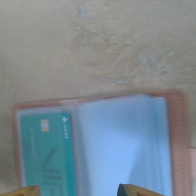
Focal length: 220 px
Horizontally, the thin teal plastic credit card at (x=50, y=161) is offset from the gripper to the left.
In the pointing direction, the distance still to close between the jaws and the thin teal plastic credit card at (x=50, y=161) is 8.7 centimetres.
